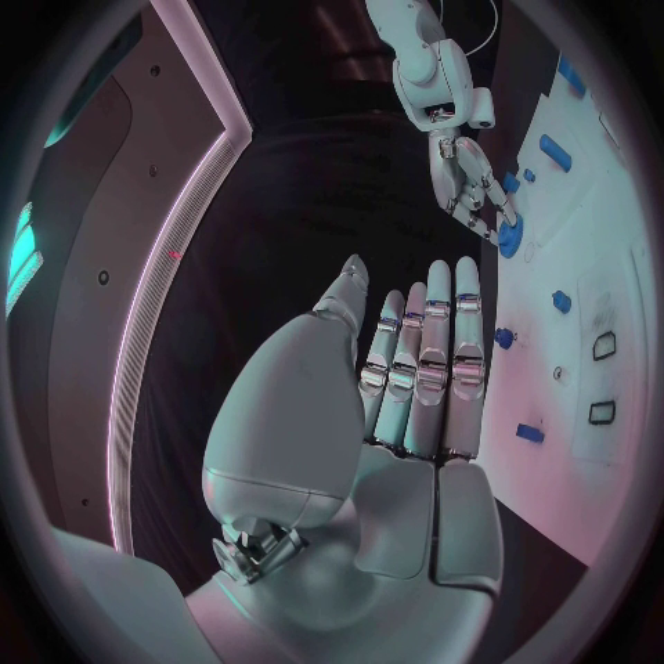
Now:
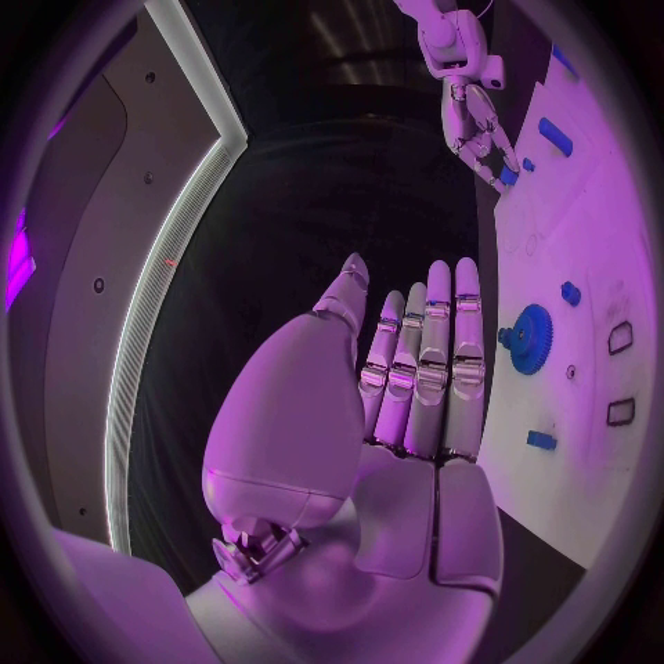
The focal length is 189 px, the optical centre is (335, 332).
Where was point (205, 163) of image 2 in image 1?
[209, 157]
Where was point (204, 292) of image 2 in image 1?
[208, 286]
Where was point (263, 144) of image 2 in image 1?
[268, 138]
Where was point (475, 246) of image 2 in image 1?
[475, 246]
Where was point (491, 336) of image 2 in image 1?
[490, 337]
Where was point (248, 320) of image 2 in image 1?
[253, 314]
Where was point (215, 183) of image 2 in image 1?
[219, 177]
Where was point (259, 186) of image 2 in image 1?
[264, 180]
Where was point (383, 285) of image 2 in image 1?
[383, 285]
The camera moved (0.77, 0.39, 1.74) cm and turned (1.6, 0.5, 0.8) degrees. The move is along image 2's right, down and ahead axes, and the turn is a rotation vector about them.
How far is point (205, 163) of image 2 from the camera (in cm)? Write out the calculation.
Same point in image 1: (209, 157)
Lens distortion: too large to triangulate
Estimated depth ≈ 101.3 cm
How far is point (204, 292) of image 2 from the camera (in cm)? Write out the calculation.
Same point in image 1: (208, 286)
Lens distortion: too large to triangulate
Estimated depth ≈ 84.4 cm
